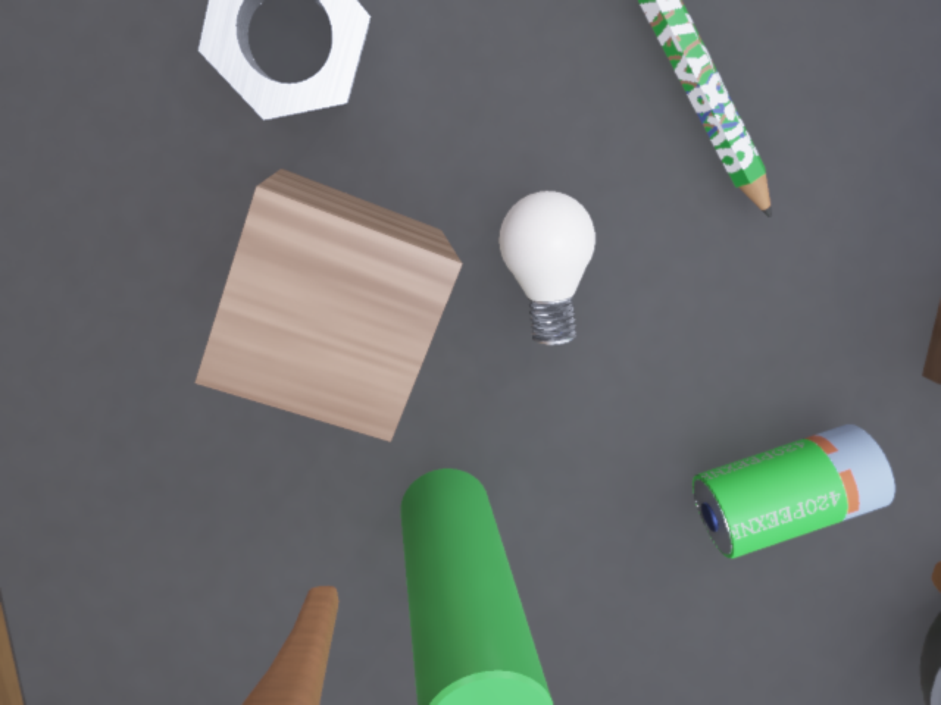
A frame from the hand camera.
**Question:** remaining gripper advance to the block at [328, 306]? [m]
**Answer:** 0.048m

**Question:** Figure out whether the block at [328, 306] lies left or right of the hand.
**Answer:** Left

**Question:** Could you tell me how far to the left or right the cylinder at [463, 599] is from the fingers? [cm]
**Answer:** Left by 2.8cm

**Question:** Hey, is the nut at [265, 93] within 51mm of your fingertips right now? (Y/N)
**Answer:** N

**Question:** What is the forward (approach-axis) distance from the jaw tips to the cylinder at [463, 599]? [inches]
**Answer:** 1.0in

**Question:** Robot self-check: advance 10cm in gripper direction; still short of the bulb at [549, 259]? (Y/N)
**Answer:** N

